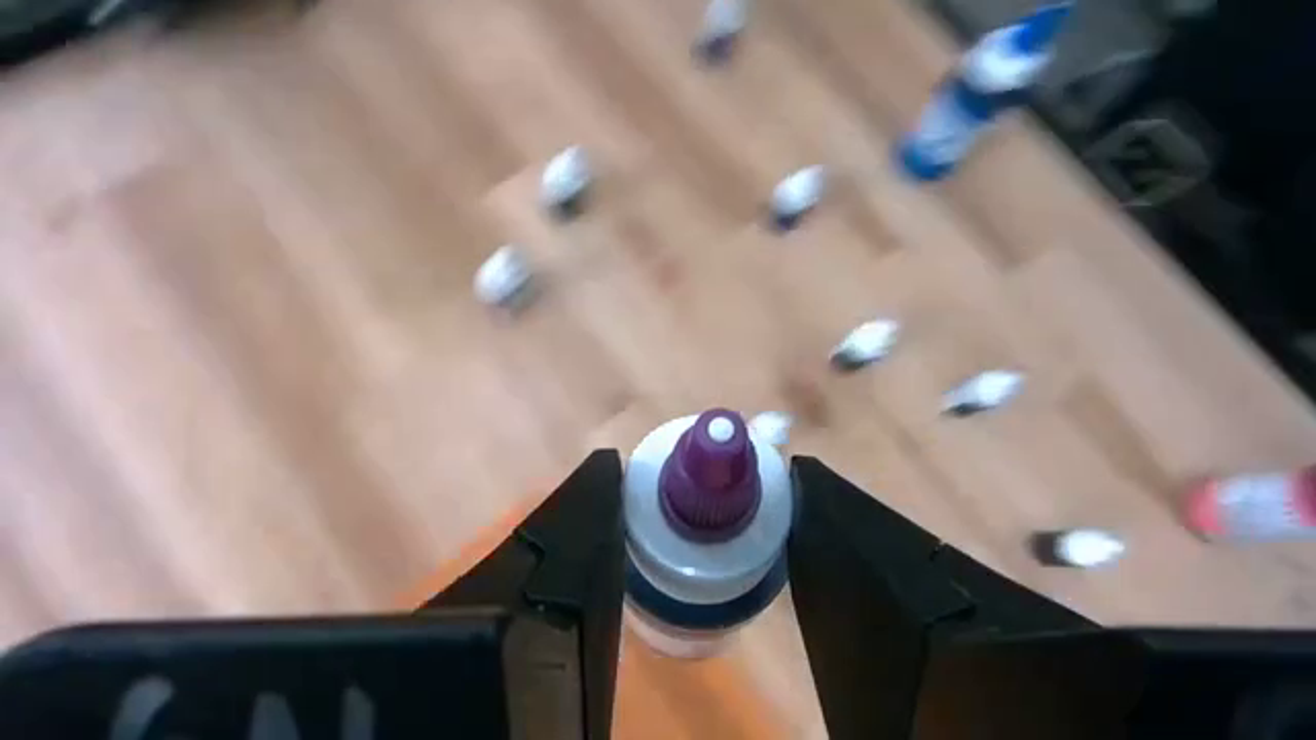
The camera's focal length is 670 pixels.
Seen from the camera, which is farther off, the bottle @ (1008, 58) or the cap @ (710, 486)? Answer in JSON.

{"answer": "bottle"}

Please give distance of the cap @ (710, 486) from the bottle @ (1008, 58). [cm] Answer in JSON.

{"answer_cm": 33.1}

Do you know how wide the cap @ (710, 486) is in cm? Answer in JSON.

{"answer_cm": 1.3}

